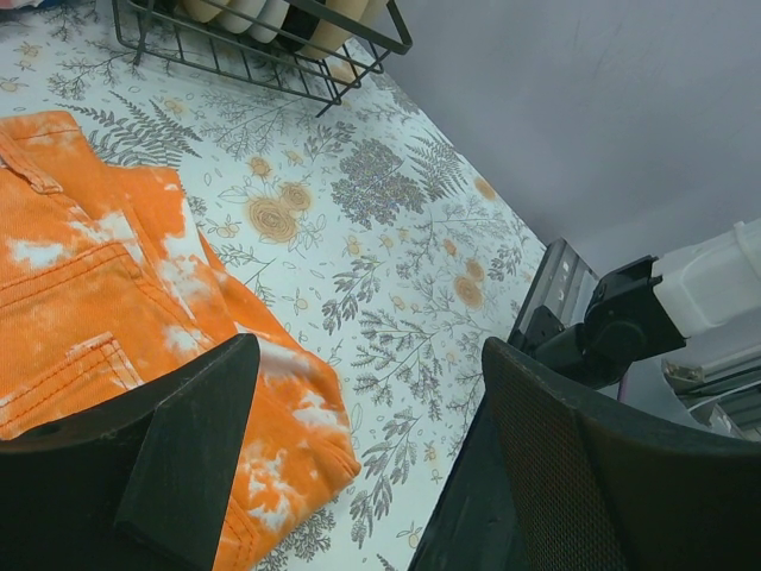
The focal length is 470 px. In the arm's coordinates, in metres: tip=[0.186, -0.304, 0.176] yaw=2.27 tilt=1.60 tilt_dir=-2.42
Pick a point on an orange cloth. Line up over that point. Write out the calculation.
Orange cloth: at (95, 297)
Where the gripper would land: (199, 481)
Gap right in the picture ≈ -0.082 m
Gap up in the picture ≈ 0.060 m
Picture right, in the arm's axes = (cos(yaw), sin(yaw)) = (cos(2.27), sin(2.27)) = (-0.644, 0.765)
Picture up, in the arm's axes = (-sin(yaw), cos(yaw)) = (-0.765, -0.644)
Move = gap right × picture right + gap up × picture up = -0.082 × (-0.644, 0.765) + 0.060 × (-0.765, -0.644) = (0.007, -0.101) m
Target = tip + move = (0.186, -0.304) + (0.007, -0.101) = (0.193, -0.405) m
Distance to move = √(0.007² + (-0.101)²) = 0.101 m
Lined up before moving (within 0.02 m)? 0.101 ≥ 0.02, so no
